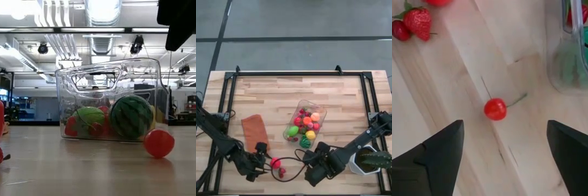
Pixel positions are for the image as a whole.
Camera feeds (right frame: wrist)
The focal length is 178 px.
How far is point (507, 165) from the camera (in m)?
0.21
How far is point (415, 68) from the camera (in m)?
0.22
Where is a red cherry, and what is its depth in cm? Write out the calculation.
Position in the image: (494, 109)
Edges: (484, 109), (506, 109)
Size in the image = 506 - 484 = 22 px
Real size ≈ 2.5 cm
Depth = focal length × real size / size in the image = 178 × 2.5 / 22 = 20.2 cm
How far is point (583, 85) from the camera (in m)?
0.17
